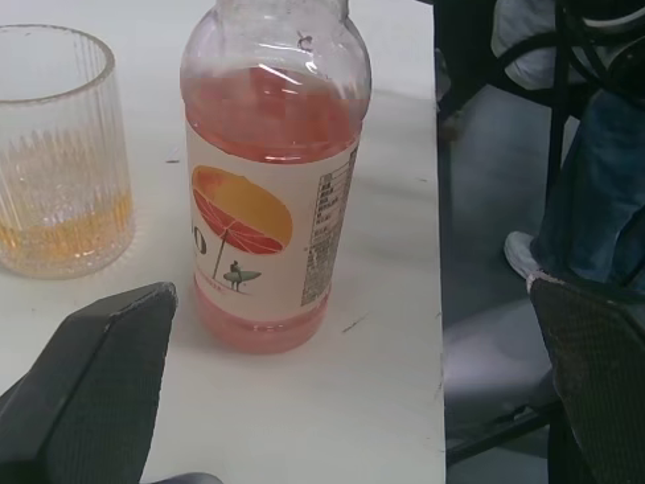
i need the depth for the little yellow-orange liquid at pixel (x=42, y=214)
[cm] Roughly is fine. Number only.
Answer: 21
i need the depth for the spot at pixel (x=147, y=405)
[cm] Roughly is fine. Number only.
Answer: 8
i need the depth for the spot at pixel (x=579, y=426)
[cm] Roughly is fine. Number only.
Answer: 8
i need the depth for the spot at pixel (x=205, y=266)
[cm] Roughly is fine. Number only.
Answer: 19
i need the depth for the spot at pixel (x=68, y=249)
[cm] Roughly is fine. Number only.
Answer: 23
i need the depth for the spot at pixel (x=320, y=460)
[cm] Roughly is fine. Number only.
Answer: 20
